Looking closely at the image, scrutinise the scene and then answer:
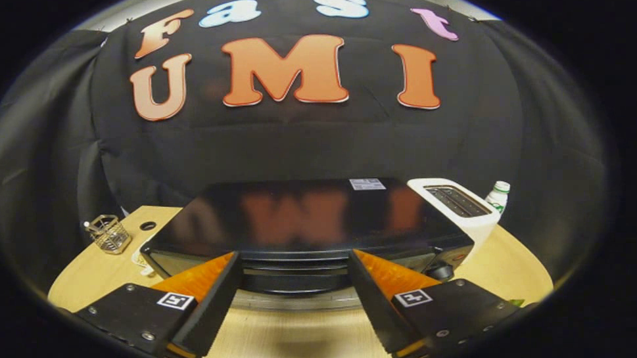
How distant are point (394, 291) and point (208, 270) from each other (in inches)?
4.46

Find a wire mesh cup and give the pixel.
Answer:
(108, 234)

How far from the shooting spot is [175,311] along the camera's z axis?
0.176 feet

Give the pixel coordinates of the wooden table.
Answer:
(289, 339)

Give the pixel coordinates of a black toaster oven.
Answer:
[302,214]

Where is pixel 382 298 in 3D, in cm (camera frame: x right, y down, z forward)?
(3.3, 6.7, 8.5)

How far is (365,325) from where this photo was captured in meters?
0.25

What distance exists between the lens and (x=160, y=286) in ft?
0.25

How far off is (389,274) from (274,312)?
10.08 inches

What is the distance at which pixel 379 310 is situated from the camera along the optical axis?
0.08 meters

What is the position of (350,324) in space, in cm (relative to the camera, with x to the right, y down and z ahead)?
(5.9, 26.0, 25.2)

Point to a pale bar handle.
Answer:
(296, 301)

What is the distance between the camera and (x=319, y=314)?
268 mm

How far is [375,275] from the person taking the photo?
11.1cm

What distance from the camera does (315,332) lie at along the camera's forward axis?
0.23m

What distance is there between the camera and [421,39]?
568 mm

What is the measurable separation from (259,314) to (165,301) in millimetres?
268

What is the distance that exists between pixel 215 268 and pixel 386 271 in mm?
111

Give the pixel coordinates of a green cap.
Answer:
[503, 186]

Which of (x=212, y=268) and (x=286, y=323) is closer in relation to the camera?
(x=212, y=268)

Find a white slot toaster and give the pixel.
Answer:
[457, 204]
